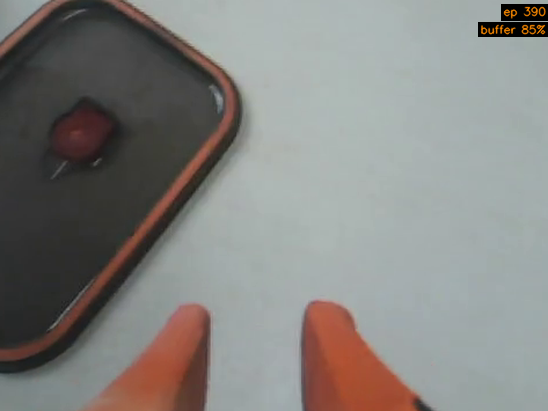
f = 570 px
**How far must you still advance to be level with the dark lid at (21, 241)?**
Along the gripper's pointing direction, the dark lid at (21, 241) lies ahead of the fingertips by 7.8 inches.

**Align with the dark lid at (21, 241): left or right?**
To grasp the dark lid at (21, 241), the jaws have to slide left.

